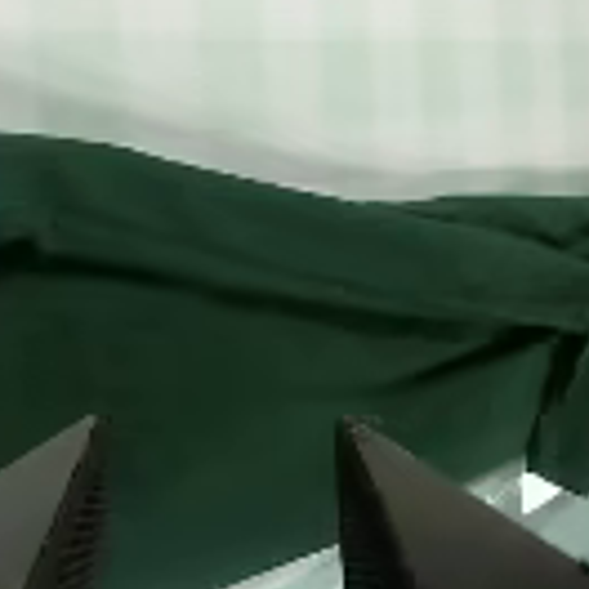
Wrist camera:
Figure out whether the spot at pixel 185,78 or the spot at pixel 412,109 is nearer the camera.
The spot at pixel 185,78, it seems.
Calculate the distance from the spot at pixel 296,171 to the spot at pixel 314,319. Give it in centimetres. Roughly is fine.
Approximately 7 centimeters.
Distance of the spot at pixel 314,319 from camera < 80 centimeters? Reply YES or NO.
YES
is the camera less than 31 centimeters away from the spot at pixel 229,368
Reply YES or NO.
NO
